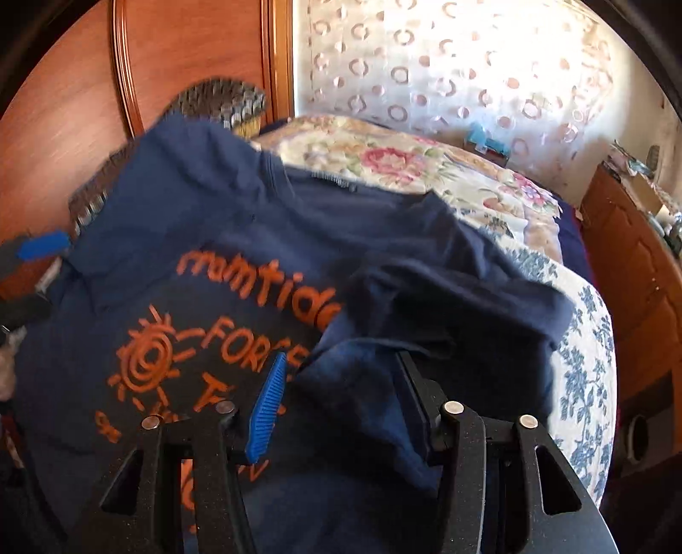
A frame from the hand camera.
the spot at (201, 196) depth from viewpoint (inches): 9.2
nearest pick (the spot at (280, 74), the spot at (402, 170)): spot at (402, 170)
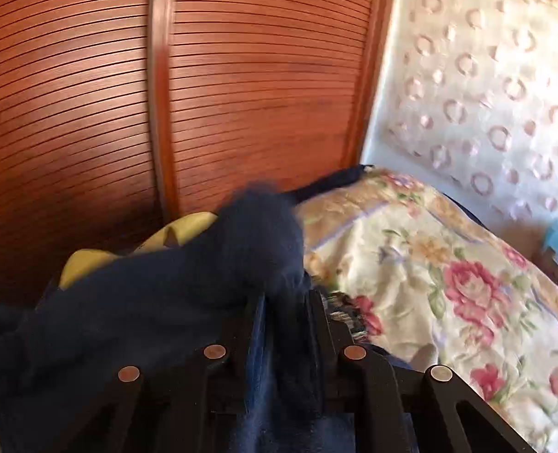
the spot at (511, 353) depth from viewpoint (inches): 19.4
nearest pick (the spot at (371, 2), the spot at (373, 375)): spot at (373, 375)
